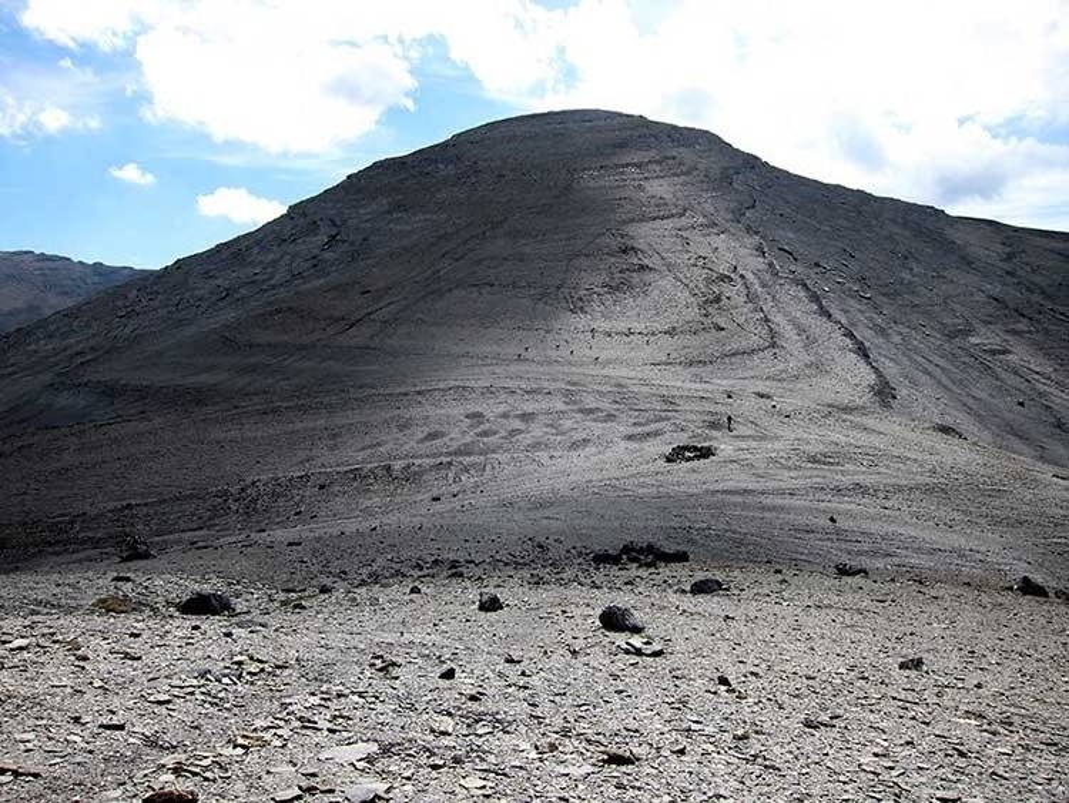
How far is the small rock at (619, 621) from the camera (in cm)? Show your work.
Endpoints: (598, 622), (644, 625)
Physical size ≈ 37.1 cm
Size in the image = √((644 - 598)² + (625 - 622)²) = 46 px
Focal length ≈ 980 px
Depth = focal length · physical size / size in the image = 980 · 37.1 / 46 = 790.4 cm
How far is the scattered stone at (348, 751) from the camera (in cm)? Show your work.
Endpoints: (319, 759), (378, 749)
Physical size ≈ 30.7 cm
Size in the image = √((378 - 319)² + (759 - 749)²) = 60 px
Depth = focal length · physical size / size in the image = 980 · 30.7 / 60 = 501.4 cm
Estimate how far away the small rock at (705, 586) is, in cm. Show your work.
Endpoints: (689, 588), (725, 586)
Physical size ≈ 36.1 cm
Size in the image = √((725 - 689)² + (588 - 586)²) = 36 px
Depth = focal length · physical size / size in the image = 980 · 36.1 / 36 = 982.7 cm
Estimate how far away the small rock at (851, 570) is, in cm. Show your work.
Endpoints: (834, 569), (868, 571)
Physical size ≈ 38.5 cm
Size in the image = √((868 - 834)² + (571 - 569)²) = 34 px
Depth = focal length · physical size / size in the image = 980 · 38.5 / 34 = 1109.7 cm
